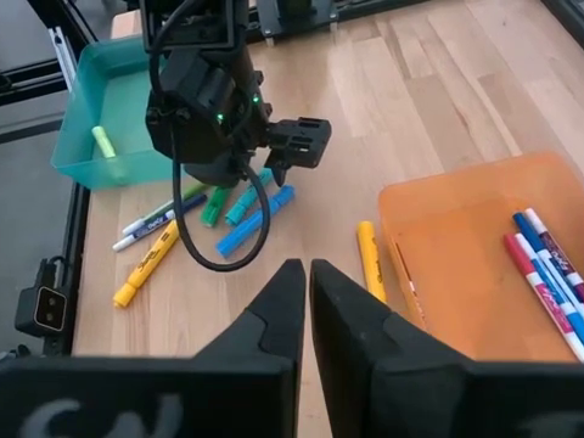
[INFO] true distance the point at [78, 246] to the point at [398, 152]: 439 mm
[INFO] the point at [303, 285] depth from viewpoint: 89 mm
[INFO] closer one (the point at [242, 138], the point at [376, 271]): the point at [242, 138]
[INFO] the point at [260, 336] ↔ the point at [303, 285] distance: 26 mm
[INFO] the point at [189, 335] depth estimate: 435 mm
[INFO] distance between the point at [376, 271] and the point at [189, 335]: 217 mm
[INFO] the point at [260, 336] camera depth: 64 mm
